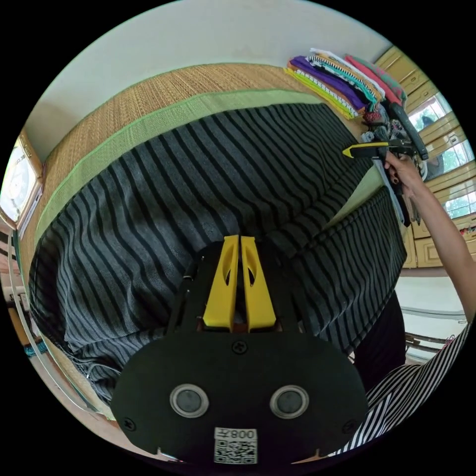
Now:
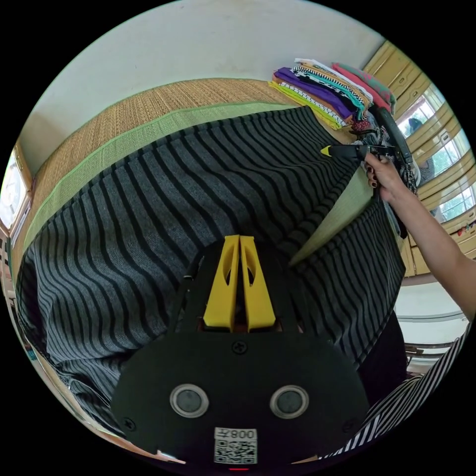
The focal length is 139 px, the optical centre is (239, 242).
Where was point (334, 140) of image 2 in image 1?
[348, 130]
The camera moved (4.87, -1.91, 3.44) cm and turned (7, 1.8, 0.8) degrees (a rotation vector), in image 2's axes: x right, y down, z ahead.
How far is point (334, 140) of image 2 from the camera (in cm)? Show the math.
In image 1: (348, 130)
Lens distortion: too large to triangulate
Depth ≈ 32.0 cm
